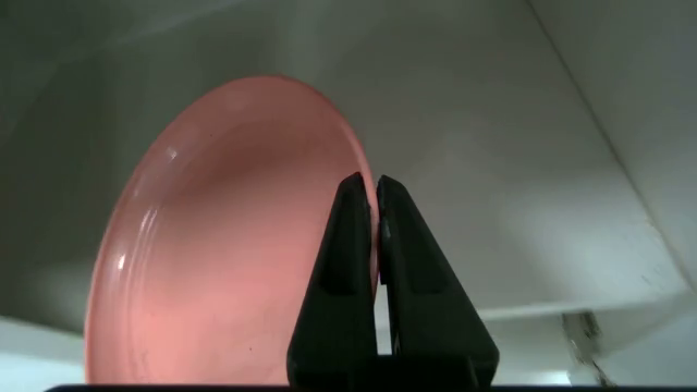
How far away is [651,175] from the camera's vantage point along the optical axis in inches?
7.15

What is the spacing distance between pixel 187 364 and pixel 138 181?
9.3 centimetres

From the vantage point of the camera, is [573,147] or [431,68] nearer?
[573,147]

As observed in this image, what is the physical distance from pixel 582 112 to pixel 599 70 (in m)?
0.028

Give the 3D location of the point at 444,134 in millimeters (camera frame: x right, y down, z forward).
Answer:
(74, -47, 261)

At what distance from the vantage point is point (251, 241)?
15.8cm

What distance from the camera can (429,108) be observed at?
280mm

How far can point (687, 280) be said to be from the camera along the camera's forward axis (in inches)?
6.65

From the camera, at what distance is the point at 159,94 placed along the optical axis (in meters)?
0.423

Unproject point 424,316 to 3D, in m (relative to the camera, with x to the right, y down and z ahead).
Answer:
(0.016, 0.024, 0.073)

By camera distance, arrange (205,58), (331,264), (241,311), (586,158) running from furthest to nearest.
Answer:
(205,58) > (586,158) > (241,311) > (331,264)

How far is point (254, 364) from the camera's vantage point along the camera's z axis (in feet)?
0.462

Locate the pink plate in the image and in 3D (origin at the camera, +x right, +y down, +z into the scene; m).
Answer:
(219, 240), at (-0.058, 0.020, 0.166)

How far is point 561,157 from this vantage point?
218 mm

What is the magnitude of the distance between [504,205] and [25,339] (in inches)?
11.94

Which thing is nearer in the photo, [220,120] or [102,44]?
[220,120]

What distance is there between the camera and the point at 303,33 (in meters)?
0.396

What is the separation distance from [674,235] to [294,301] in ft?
0.616
